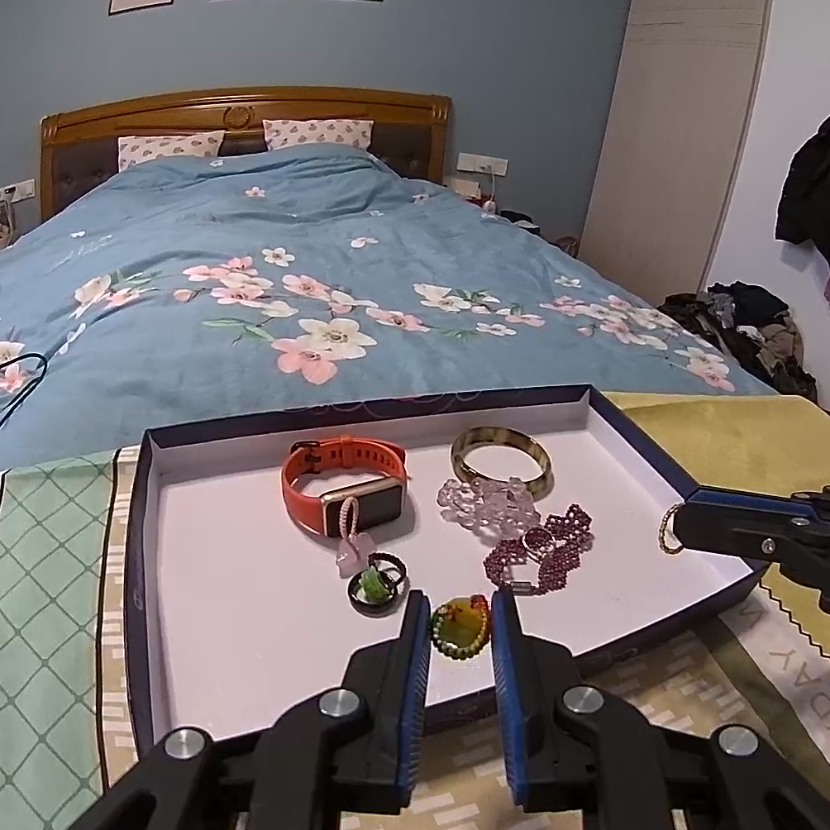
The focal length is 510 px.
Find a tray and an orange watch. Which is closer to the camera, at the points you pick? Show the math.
Tray: at (255, 594), depth ≈ 21.2 cm
Orange watch: at (344, 493), depth ≈ 23.6 cm
Compare the depths: 21.2 < 23.6
Answer: tray
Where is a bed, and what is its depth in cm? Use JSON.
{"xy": [288, 297], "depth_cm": 63.0}
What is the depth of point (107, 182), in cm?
129.8
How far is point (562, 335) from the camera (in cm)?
75.0
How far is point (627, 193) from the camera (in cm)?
213.0
